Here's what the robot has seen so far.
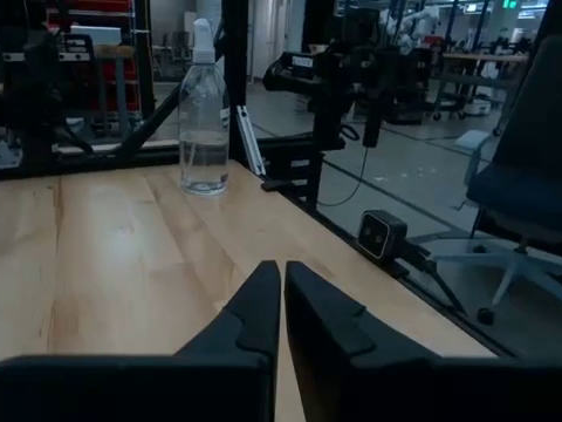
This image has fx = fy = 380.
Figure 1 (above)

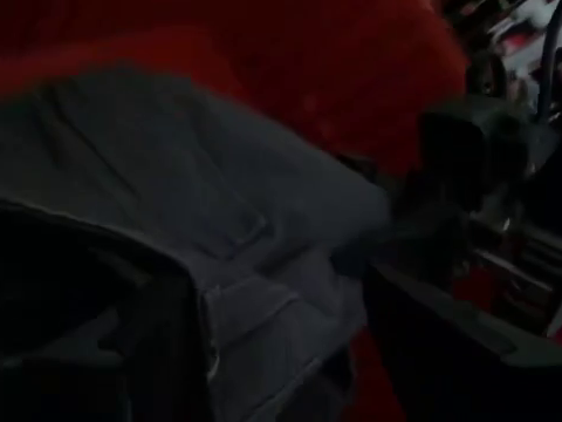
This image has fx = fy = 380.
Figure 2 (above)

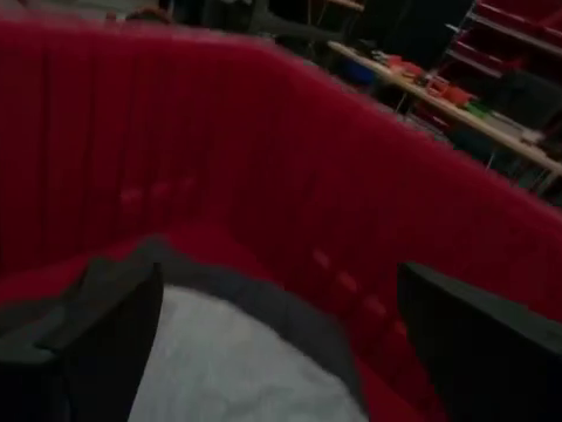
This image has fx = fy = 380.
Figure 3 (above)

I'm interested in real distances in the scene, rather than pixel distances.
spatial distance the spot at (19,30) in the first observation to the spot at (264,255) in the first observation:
41 centimetres
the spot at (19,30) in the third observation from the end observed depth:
44 centimetres
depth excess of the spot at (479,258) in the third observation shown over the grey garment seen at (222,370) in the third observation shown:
8 centimetres
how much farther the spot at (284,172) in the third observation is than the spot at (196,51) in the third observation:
7 centimetres
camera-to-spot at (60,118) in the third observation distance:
25 centimetres
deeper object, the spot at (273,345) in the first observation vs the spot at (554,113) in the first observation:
The spot at (554,113) in the first observation
